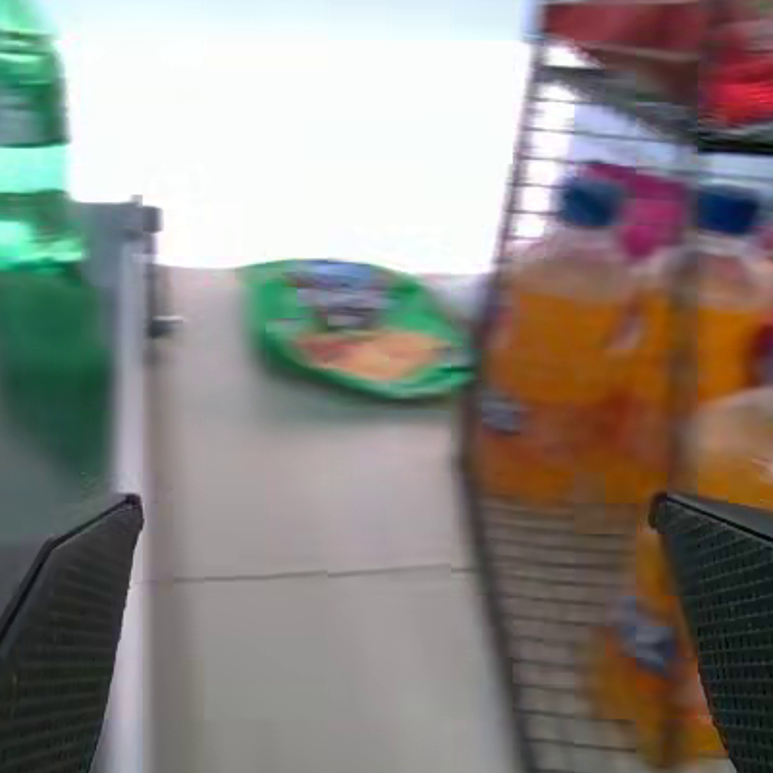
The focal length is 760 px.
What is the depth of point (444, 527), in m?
0.373
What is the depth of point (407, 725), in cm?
27.9
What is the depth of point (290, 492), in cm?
39.0
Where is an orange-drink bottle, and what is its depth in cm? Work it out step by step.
Location: (565, 295)
Edge pixels: (519, 498), (587, 179)
Span in the image = √((587 - 519)² + (498 - 179)²) = 326 px
Real span ≈ 15.5 cm
Depth = focal length · real span / span in the image = 760 · 15.5 / 326 = 36.1 cm
